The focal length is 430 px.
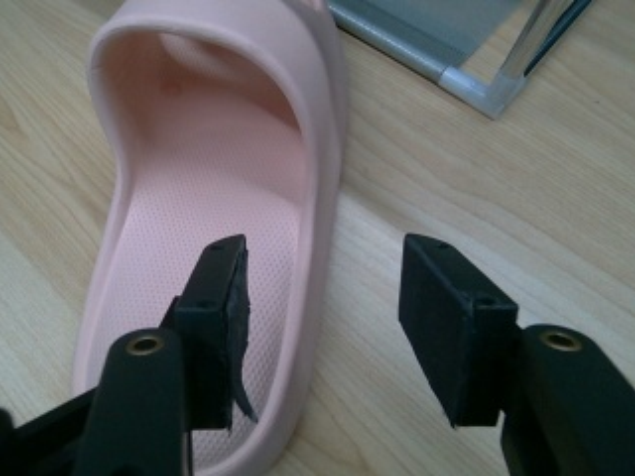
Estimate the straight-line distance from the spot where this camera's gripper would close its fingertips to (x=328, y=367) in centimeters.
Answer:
7.9

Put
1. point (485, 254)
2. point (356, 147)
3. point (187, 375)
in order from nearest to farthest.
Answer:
1. point (187, 375)
2. point (485, 254)
3. point (356, 147)

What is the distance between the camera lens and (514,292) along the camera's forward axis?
19.2cm

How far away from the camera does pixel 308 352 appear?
6.35 inches

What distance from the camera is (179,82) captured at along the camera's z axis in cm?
21.2

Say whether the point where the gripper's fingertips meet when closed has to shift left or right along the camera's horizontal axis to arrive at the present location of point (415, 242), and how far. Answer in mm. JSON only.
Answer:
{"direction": "right", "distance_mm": 21}

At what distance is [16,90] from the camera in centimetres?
22.9

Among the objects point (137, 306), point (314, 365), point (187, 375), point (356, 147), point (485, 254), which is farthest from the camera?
point (356, 147)

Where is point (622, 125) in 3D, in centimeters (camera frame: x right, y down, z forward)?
(15.6, -5.8, 23.1)

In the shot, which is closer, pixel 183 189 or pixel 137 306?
pixel 137 306

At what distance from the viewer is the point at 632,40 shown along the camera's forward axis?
25.5cm

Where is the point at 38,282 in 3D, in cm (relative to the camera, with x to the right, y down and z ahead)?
(-12.6, 2.0, 18.6)

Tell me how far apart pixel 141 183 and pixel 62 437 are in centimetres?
12.8

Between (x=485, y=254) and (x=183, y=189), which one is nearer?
(x=183, y=189)

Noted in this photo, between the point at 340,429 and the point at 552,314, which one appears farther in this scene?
the point at 552,314

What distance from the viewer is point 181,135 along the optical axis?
0.639 ft

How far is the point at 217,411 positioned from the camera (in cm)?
7.4

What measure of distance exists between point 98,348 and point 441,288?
12.4cm

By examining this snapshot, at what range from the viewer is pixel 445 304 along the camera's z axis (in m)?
0.082

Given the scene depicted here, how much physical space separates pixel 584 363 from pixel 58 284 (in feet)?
0.643

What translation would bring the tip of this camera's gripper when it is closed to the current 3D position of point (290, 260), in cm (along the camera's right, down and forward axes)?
(-1.2, 0.2, 5.1)

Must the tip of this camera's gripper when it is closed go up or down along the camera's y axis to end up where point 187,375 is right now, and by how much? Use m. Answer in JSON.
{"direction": "down", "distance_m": 0.017}

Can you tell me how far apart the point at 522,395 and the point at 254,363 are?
3.75 inches

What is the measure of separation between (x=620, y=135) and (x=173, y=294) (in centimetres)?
23.1

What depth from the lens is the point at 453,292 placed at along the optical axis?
79mm

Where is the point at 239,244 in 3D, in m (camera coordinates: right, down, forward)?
(-0.019, 0.002, 0.101)

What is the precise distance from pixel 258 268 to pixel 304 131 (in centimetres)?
5.3
